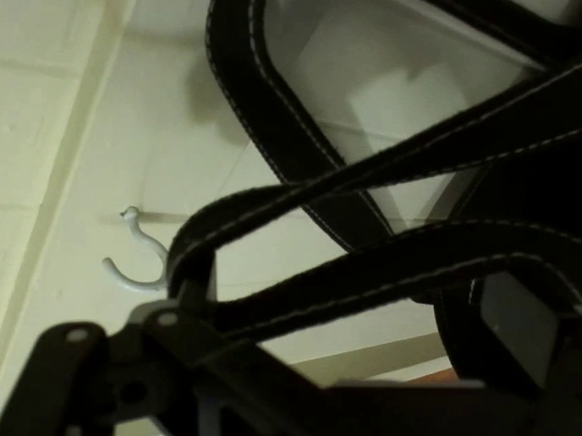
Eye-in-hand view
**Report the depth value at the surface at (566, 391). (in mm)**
Looks like 90 millimetres.

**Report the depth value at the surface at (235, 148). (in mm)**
Looks like 277 millimetres.

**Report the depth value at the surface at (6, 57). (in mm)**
Looks like 202 millimetres.

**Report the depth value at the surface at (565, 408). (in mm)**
Looks like 84 millimetres.

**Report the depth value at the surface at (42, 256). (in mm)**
Looks like 265 millimetres.

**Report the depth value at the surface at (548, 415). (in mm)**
Looks like 81 millimetres.

